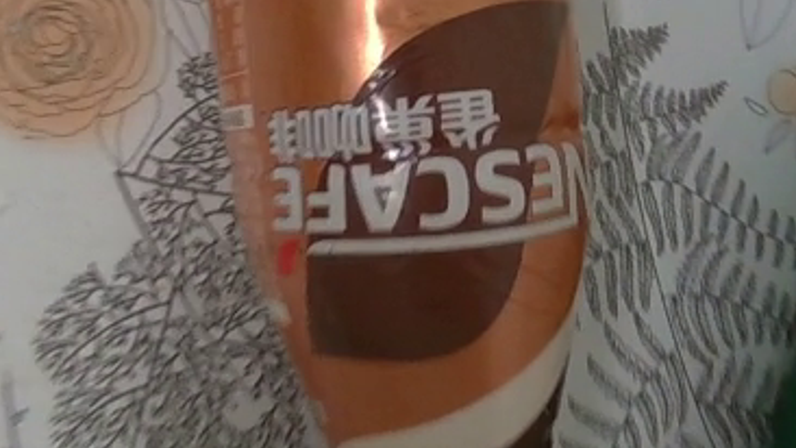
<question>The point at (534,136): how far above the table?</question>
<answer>6 cm</answer>
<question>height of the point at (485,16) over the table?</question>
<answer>6 cm</answer>
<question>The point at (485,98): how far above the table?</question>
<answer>6 cm</answer>
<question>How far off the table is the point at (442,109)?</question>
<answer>6 cm</answer>
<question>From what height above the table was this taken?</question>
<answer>16 cm</answer>
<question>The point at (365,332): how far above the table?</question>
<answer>5 cm</answer>
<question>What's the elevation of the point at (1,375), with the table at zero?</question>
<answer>0 cm</answer>
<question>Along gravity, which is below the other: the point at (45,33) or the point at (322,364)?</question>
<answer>The point at (45,33)</answer>
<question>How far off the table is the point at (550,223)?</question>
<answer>5 cm</answer>
